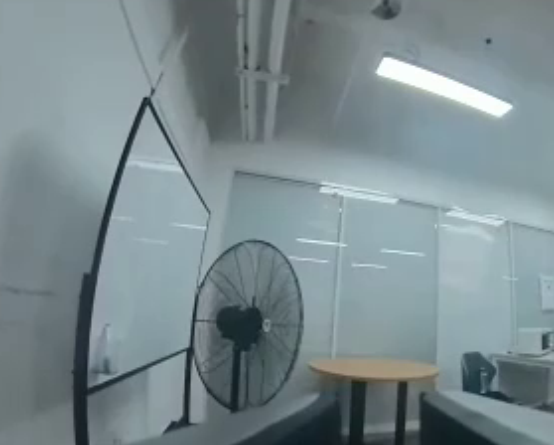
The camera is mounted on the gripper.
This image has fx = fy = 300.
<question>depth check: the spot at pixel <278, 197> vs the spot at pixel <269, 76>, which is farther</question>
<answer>the spot at pixel <278, 197></answer>
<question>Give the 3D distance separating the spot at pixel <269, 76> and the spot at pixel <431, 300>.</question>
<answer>2.54 meters</answer>
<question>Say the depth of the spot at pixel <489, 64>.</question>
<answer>2.44 meters</answer>
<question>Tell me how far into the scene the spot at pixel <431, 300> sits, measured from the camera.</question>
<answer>2.69 meters</answer>
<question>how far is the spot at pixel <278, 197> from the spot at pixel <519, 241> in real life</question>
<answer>3.01 meters</answer>
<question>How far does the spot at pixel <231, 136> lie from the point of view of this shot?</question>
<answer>3.07 meters</answer>
